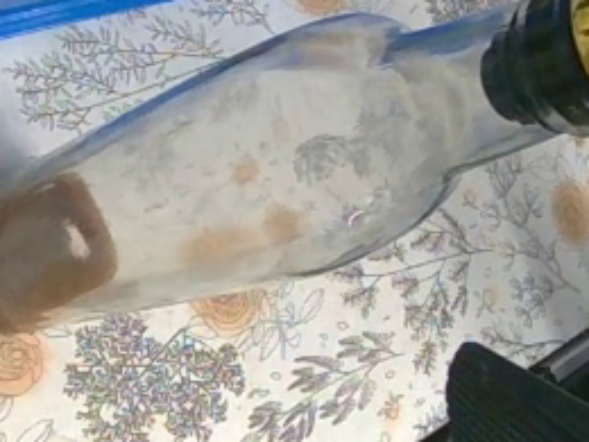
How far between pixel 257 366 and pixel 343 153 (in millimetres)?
234

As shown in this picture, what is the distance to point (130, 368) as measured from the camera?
15.32 inches

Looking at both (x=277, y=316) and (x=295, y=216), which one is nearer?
(x=295, y=216)

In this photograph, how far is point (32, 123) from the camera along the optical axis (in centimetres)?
38.1

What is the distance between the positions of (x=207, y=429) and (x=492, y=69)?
10.28 inches

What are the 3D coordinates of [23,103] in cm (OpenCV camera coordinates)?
(-10.8, -4.7, 37.9)

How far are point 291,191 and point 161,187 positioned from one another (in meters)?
0.040

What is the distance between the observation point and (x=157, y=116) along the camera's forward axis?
0.239 meters

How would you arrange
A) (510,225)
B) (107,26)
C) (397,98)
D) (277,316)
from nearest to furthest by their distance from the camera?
(397,98)
(107,26)
(277,316)
(510,225)

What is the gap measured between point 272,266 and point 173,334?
0.181 m

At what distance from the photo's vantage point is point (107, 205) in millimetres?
260

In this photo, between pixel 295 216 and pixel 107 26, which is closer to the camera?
pixel 295 216

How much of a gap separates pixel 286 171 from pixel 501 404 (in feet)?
0.321

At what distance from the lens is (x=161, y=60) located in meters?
0.427

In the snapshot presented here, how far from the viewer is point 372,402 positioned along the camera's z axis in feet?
1.540

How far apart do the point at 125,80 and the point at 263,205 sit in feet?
0.681

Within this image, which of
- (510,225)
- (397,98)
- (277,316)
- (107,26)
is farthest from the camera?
(510,225)

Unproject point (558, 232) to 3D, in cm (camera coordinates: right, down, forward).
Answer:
(15.0, 0.7, 58.5)

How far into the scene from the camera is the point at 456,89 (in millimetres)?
194

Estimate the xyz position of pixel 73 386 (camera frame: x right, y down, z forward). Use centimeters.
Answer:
(-8.6, 6.4, 37.1)

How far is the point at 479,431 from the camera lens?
5.42 inches

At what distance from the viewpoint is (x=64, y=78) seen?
0.393m
